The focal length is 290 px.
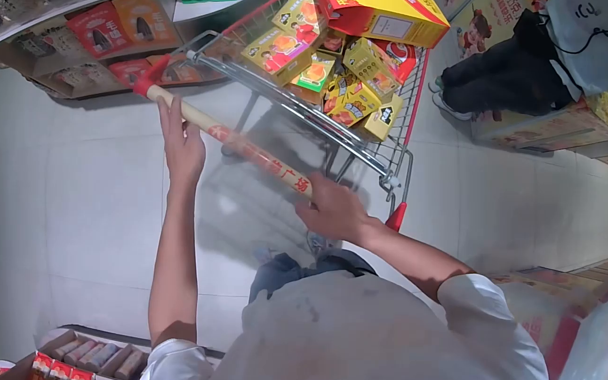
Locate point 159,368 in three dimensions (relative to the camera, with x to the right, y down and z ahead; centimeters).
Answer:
(-15.9, 20.6, 25.4)

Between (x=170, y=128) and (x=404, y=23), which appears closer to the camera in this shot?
(x=170, y=128)

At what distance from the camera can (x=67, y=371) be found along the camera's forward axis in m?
0.728

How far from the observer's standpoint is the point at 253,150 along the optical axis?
437mm

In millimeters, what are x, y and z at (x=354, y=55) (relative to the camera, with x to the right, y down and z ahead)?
(128, -311, 616)

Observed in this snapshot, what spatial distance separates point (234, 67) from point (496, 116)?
1454mm

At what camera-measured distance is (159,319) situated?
0.329 metres

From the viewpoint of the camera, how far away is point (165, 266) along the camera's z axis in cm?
35.8

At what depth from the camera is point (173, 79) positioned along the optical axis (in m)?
1.157

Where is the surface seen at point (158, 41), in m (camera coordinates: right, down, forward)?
(-0.514, -0.572, 0.877)

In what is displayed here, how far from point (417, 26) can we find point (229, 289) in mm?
1257

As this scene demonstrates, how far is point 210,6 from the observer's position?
0.746 m

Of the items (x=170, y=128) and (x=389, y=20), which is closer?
(x=170, y=128)

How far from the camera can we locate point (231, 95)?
4.978ft

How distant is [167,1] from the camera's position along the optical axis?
2.305ft

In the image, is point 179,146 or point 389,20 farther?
point 389,20

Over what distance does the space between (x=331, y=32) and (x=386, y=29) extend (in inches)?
6.43

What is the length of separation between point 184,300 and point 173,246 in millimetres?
79

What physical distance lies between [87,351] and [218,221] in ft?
3.223

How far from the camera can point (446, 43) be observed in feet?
5.273

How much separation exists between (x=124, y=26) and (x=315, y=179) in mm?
915
